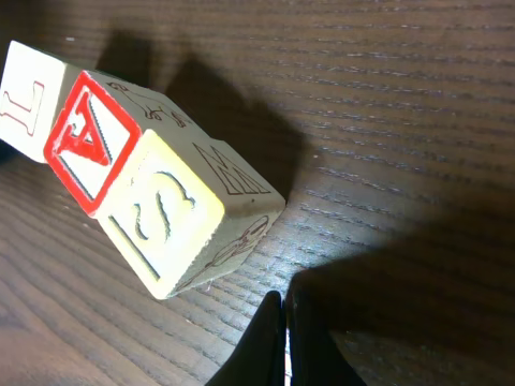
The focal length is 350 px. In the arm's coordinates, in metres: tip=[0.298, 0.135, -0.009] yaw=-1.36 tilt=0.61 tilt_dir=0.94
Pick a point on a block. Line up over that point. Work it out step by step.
Block: at (40, 76)
Going straight down, the gripper lands at: (287, 313)
Gap right in the image ≈ -0.065 m
Gap up in the image ≈ 0.067 m
Image right, in the arm's axes = (cos(yaw), sin(yaw)) = (cos(-1.36), sin(-1.36)) = (0.209, -0.978)
Image up, in the arm's axes = (-sin(yaw), cos(yaw)) = (0.978, 0.209)
Move = gap right * image right + gap up * image up = -0.065 * (0.209, -0.978) + 0.067 * (0.978, 0.209) = (0.052, 0.078) m
New position = tip + move = (0.298, 0.135) + (0.052, 0.078) = (0.350, 0.213) m
Length of the move = sqrt(0.052^2 + 0.078^2) = 0.094 m
Lined up already (within 0.02 m)? 0.094 >= 0.02, so no
